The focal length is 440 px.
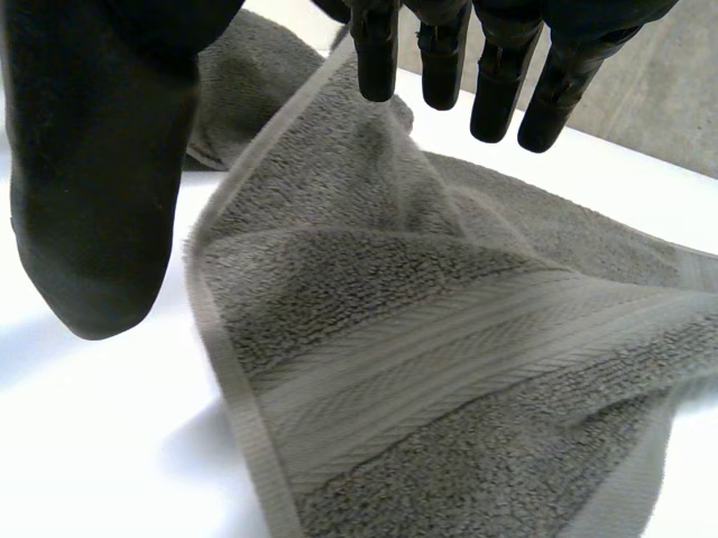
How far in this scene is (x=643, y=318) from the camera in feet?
0.577

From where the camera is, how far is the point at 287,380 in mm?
143

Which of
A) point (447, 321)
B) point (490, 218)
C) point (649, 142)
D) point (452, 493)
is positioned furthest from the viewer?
point (649, 142)

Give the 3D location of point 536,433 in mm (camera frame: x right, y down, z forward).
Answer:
(59, 55, 143)

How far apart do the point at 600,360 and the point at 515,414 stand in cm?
4.2

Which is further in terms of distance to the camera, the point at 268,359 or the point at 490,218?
the point at 490,218

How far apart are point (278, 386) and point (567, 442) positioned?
0.095 m

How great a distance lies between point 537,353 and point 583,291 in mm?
44

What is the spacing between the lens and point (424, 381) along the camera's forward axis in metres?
0.148

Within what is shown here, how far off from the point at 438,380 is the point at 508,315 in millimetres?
42

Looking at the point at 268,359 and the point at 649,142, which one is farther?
the point at 649,142

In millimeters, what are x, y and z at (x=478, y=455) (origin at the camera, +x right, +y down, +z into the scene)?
(38, 58, 135)

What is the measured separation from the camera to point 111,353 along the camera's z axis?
17.3 cm

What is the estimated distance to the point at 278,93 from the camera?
13.10 inches

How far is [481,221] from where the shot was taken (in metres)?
0.292

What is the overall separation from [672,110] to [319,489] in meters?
0.749

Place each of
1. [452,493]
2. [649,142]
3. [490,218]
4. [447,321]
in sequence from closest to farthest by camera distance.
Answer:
[452,493] < [447,321] < [490,218] < [649,142]

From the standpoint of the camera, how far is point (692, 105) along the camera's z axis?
0.617 metres

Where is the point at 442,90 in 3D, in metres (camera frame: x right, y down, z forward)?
(0.030, -0.060, 0.151)

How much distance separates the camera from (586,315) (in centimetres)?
17.5

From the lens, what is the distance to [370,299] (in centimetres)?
16.3

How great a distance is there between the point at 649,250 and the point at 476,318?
0.239 meters
